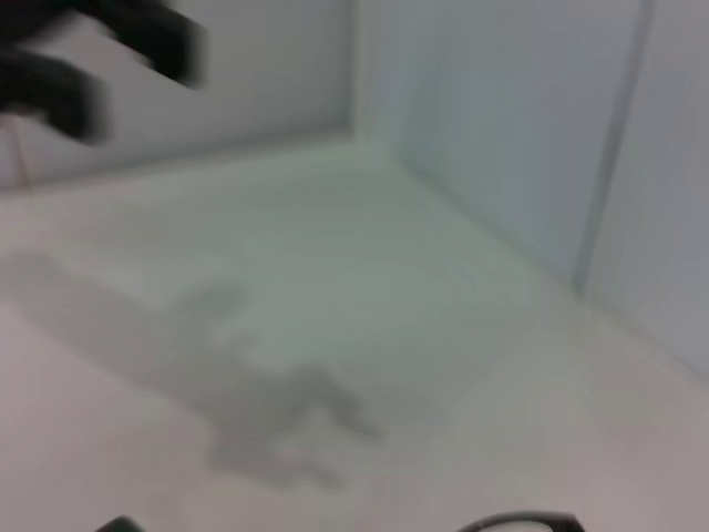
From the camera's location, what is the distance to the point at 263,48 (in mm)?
733

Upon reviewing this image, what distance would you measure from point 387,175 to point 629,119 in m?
0.306

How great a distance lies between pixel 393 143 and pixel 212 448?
42.6 cm

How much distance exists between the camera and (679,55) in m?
0.405

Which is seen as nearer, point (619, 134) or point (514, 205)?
point (619, 134)

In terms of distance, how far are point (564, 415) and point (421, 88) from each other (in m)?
0.355

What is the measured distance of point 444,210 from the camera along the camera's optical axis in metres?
0.660

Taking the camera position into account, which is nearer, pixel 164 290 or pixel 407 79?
pixel 164 290

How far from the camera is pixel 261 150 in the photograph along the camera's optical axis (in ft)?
2.520

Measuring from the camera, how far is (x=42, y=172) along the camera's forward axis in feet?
2.275

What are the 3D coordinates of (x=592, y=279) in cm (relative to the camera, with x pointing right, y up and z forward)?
(18.3, -0.9, 53.6)

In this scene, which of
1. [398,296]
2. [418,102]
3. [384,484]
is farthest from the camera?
[418,102]

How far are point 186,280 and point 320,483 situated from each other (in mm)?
237

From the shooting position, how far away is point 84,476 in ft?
1.366

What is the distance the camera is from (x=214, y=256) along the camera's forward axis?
0.602m

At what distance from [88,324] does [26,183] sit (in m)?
0.245

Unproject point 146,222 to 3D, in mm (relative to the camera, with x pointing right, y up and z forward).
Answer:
(-207, 44, 647)

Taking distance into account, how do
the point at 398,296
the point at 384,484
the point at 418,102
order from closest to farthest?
the point at 384,484
the point at 398,296
the point at 418,102

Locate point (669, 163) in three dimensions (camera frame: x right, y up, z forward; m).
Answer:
(0.198, 0.068, 0.435)

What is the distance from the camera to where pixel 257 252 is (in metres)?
0.605

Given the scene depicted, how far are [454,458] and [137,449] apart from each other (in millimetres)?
202

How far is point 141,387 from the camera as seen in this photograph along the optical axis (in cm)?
47.5

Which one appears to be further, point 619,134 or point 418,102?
point 418,102
